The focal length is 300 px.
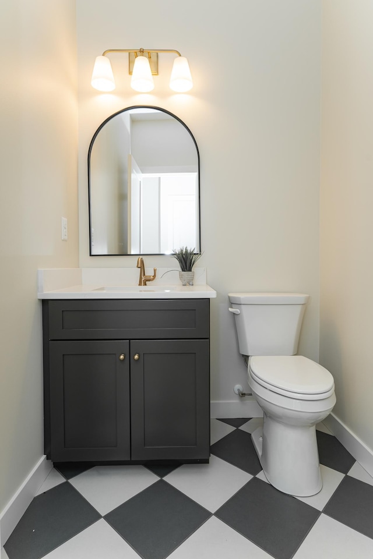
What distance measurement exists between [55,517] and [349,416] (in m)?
1.38

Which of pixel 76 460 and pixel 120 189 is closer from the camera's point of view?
pixel 76 460

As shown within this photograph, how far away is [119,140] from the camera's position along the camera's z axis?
185cm

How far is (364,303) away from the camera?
55.4 inches

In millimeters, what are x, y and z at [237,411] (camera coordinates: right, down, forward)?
(312, 807, 1860)

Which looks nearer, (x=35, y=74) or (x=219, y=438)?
(x=35, y=74)

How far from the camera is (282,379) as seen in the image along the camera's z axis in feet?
4.04

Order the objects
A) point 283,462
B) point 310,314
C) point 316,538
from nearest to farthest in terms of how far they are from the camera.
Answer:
point 316,538 < point 283,462 < point 310,314

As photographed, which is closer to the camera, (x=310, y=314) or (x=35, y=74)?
(x=35, y=74)

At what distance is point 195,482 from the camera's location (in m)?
1.30

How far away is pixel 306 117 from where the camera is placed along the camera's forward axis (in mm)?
1825

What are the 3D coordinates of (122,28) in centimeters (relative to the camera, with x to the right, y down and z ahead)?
(-38, -149, 180)

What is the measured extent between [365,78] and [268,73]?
2.08ft

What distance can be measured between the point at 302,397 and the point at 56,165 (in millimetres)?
1538

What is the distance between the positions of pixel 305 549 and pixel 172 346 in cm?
81

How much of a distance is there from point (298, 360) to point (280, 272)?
582 mm

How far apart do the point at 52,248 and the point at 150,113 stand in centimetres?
102

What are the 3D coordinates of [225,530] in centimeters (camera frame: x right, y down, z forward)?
(13, 87, 106)

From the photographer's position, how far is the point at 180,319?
1.31 meters

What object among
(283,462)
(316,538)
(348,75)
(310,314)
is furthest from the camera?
(310,314)

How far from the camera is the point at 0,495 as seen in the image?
1.00m

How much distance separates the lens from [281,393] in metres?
1.19

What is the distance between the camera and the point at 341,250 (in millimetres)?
1603
